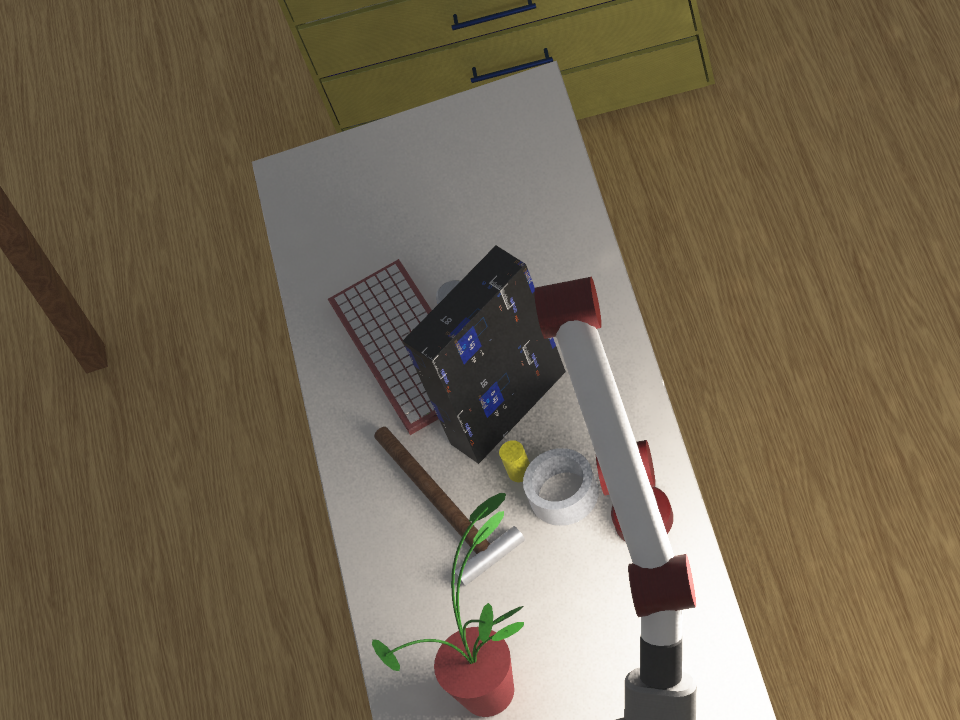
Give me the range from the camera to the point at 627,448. about 282 cm
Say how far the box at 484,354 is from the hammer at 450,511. about 25 cm
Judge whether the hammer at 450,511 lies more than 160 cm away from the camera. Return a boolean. true
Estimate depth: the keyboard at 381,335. about 361 cm
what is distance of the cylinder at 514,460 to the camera about 337 cm
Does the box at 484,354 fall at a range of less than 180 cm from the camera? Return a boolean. false
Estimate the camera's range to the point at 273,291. about 475 cm
